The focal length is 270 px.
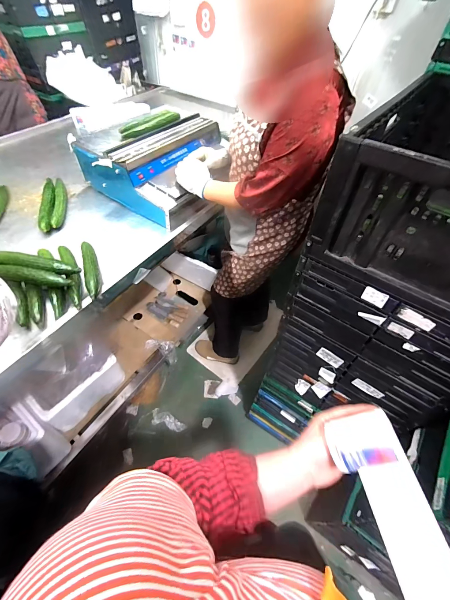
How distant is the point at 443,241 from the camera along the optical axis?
0.391 meters

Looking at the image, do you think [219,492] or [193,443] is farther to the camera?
[193,443]

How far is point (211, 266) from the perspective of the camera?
1.380 m

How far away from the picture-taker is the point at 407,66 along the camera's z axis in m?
1.107

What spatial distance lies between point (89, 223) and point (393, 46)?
4.582 ft

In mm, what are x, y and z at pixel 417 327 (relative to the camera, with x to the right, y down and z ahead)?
(349, 49, 487)

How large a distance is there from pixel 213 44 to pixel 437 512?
219.0 cm

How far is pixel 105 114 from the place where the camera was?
138.0 cm

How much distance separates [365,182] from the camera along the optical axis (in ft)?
1.315

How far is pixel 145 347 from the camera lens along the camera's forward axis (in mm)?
1279

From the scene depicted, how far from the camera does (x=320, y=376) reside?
76.1 cm

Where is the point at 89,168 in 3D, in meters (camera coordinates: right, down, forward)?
(-0.484, -0.470, 0.957)

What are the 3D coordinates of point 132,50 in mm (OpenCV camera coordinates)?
(-648, -1745, 1871)

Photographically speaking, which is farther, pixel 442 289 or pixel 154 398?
pixel 154 398

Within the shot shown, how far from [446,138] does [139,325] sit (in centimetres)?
134.7

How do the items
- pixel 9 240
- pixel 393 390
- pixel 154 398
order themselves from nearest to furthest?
pixel 393 390 → pixel 9 240 → pixel 154 398

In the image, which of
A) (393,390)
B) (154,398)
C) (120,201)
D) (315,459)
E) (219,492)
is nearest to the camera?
(219,492)

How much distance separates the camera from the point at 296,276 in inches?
23.41

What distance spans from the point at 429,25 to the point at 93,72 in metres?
1.768

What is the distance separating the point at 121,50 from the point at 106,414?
2296 mm

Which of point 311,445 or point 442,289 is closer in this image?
point 311,445

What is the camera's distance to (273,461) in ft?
1.203

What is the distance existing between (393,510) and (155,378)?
125.7cm
